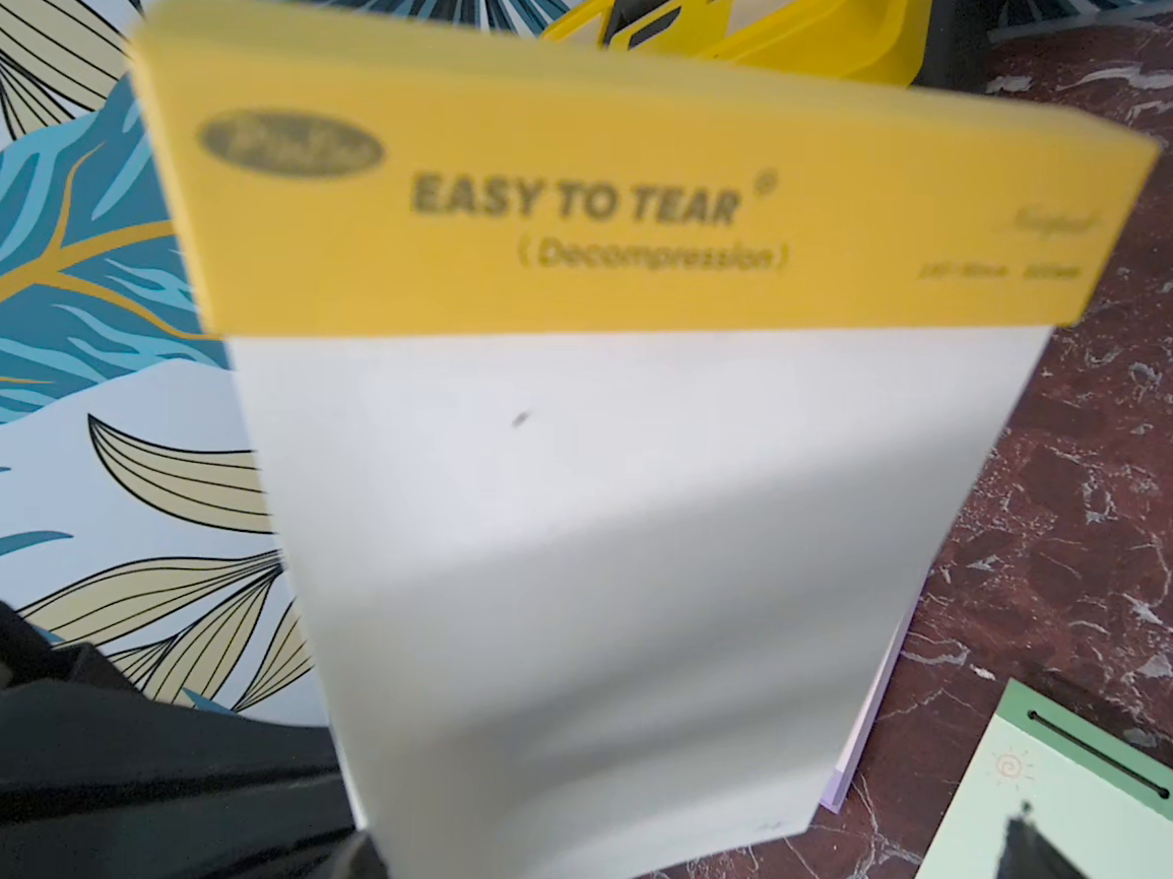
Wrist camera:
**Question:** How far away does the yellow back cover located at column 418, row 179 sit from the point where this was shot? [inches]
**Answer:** Estimated at 2in.

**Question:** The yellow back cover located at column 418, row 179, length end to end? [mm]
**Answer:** close to 88mm

